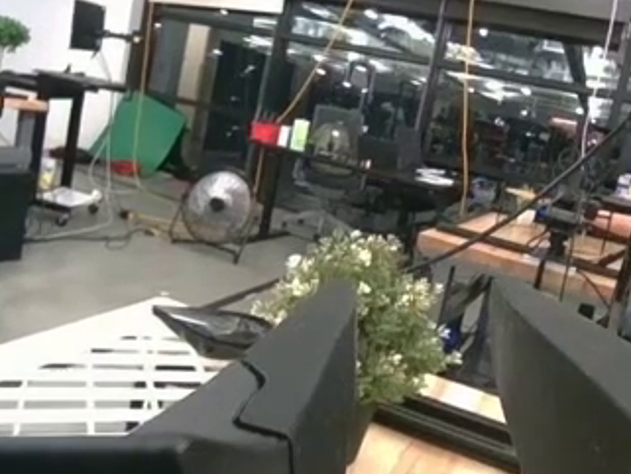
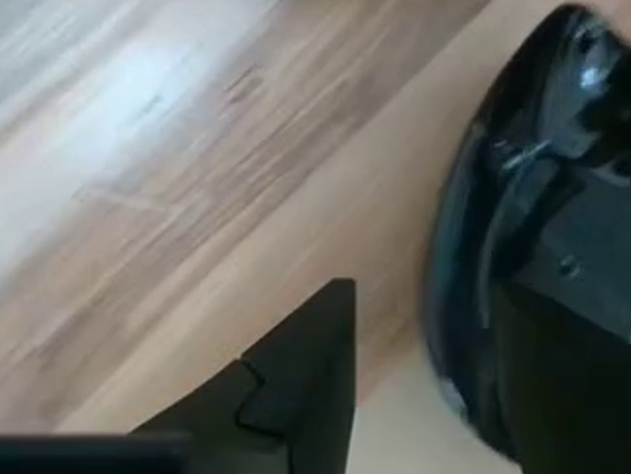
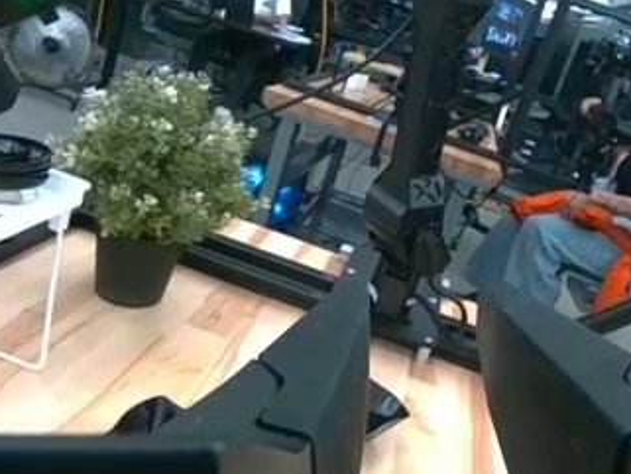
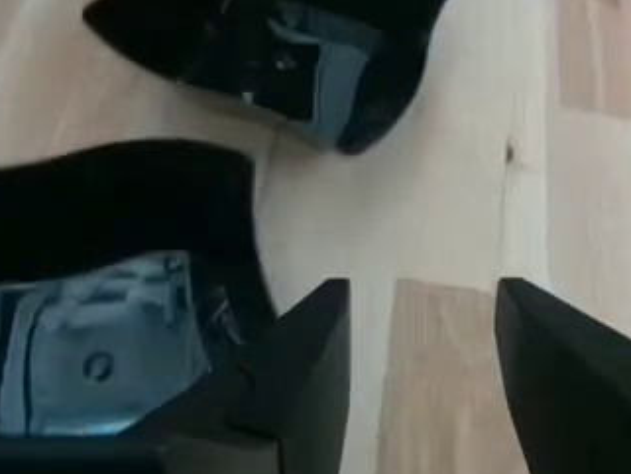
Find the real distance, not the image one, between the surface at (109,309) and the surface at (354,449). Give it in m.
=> 0.07
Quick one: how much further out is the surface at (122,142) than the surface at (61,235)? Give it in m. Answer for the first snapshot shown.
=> 1.36
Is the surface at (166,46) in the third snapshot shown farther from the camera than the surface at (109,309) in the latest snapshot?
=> yes
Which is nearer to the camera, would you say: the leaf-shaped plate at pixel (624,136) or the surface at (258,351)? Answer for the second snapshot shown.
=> surface at (258,351)
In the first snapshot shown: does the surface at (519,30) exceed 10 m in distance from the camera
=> no
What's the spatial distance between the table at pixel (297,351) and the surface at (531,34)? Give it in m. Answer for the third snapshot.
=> 3.25
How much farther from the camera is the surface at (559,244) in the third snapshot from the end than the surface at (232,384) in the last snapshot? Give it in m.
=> 0.06
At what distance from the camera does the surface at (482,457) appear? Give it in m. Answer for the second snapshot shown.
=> 0.15
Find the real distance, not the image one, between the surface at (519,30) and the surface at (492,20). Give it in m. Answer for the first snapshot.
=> 0.21
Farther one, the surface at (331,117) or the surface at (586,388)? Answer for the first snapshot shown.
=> surface at (331,117)
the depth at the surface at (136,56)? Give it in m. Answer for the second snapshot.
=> 0.14
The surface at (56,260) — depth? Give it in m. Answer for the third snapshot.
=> 0.49
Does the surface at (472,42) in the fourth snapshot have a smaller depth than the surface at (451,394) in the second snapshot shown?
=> no
